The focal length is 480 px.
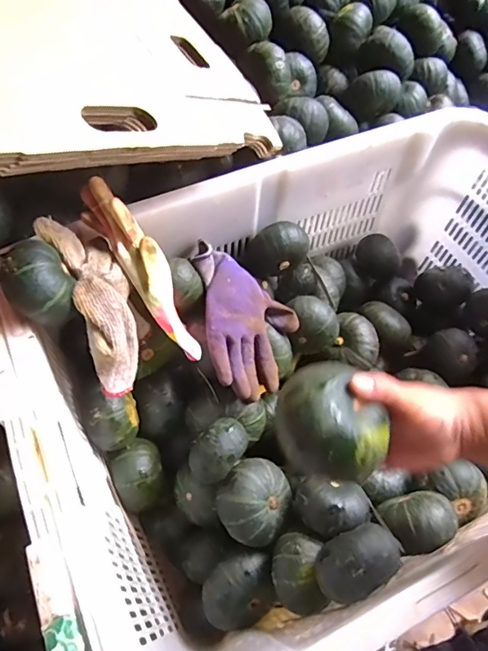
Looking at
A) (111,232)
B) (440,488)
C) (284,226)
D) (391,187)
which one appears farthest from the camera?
(391,187)

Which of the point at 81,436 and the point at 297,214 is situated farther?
the point at 297,214

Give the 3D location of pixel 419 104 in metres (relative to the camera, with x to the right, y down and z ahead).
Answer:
(0.307, -0.388, 0.845)

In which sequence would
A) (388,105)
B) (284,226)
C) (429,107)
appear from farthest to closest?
1. (429,107)
2. (388,105)
3. (284,226)

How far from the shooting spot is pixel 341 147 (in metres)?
0.58

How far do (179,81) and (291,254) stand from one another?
24.4cm

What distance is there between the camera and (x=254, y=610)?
1.716ft

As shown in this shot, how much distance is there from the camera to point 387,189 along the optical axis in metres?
0.71

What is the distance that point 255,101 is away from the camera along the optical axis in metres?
0.58

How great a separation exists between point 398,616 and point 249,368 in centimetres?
29.3

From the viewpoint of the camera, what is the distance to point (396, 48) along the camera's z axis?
30.84 inches

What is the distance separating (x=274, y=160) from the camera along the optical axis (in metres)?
0.57

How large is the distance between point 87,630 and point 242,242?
474 mm

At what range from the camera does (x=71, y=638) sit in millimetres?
339

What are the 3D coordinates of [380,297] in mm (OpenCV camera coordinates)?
(218, -44, 770)

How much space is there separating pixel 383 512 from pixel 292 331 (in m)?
0.23

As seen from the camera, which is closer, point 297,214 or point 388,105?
point 297,214

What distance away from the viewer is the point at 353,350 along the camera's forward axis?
2.162ft

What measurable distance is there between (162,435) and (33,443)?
0.21 metres

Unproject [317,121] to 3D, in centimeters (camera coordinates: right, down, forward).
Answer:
(11.0, -30.5, 72.0)

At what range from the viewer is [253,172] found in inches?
22.61

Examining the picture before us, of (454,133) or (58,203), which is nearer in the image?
(58,203)
